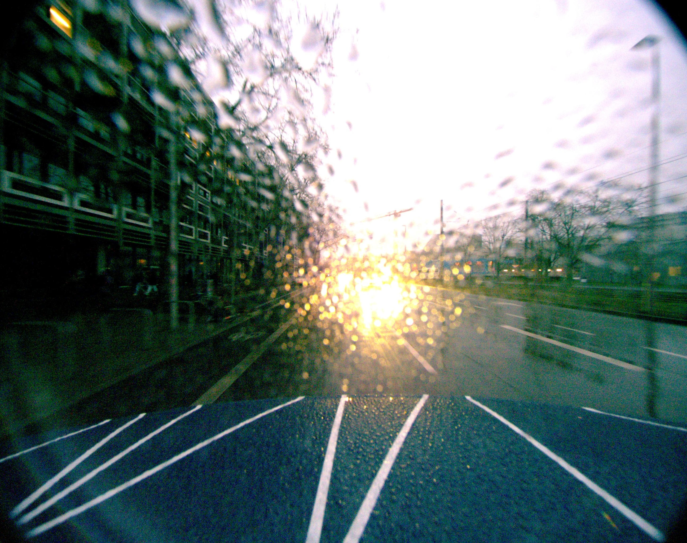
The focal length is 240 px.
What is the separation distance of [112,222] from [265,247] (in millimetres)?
29012

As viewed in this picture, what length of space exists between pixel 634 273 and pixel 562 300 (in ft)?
96.8

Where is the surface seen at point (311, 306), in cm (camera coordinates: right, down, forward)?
(-175, 170, 1271)

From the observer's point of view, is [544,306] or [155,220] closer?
[544,306]

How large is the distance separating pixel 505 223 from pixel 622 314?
58864 millimetres

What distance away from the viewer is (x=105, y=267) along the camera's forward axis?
14309 millimetres

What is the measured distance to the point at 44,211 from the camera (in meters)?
10.5

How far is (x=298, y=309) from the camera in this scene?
39.1 ft

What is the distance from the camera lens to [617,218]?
4761 centimetres

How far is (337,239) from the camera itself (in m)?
50.6

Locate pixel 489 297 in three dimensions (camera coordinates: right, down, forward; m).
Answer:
(8.86, 1.44, 14.78)

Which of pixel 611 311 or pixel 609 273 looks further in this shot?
pixel 609 273

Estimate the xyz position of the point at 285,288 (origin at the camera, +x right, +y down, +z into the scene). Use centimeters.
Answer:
(-654, 152, 2639)

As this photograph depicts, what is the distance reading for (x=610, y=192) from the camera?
50.3 metres

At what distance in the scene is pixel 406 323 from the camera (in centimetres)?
808

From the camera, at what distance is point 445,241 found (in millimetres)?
23493

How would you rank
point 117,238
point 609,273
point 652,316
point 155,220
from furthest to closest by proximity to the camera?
point 609,273, point 155,220, point 117,238, point 652,316

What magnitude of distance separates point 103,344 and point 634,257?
184 ft

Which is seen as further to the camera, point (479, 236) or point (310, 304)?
point (479, 236)

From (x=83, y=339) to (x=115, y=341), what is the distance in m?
0.75

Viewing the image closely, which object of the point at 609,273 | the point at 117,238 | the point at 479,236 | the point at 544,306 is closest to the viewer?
the point at 544,306

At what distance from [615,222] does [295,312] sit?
6877 cm

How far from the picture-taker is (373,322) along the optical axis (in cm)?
837
